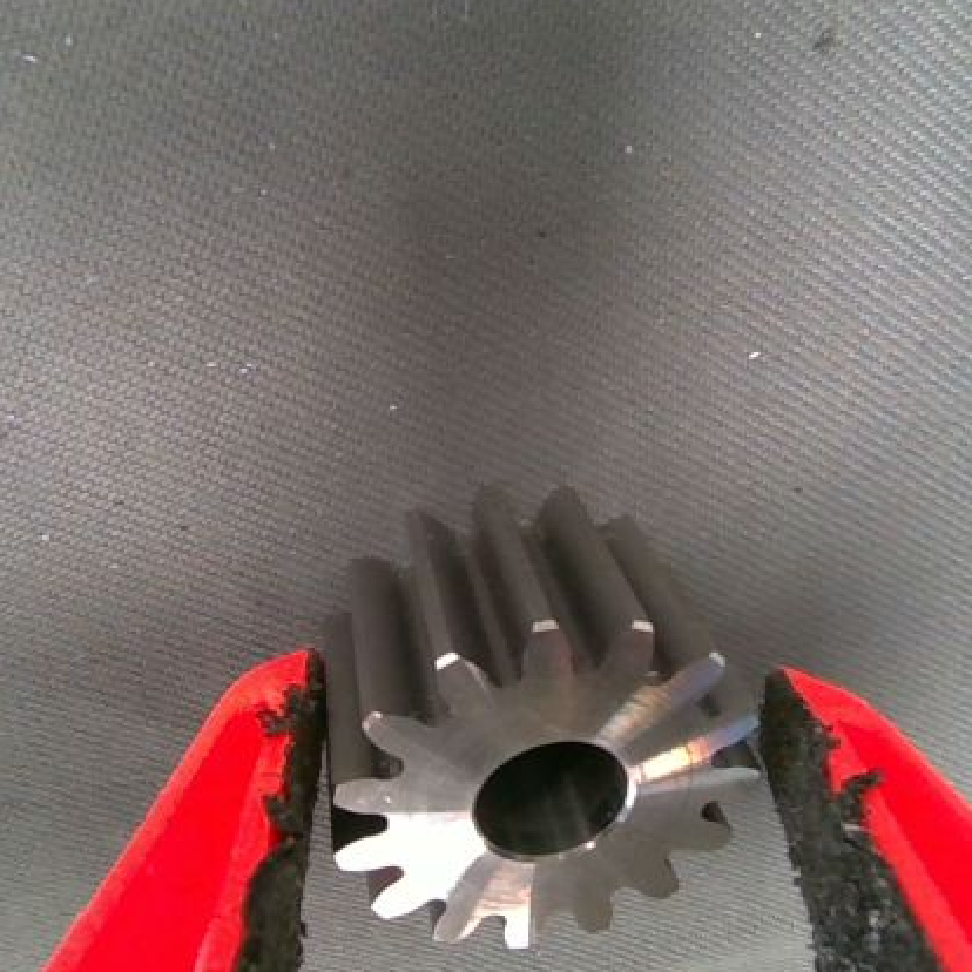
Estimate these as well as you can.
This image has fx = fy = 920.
true width of the small silvery planetary gear at (x=536, y=721) (cm) = 4
the small silvery planetary gear at (x=536, y=721) observed depth (cm) = 8
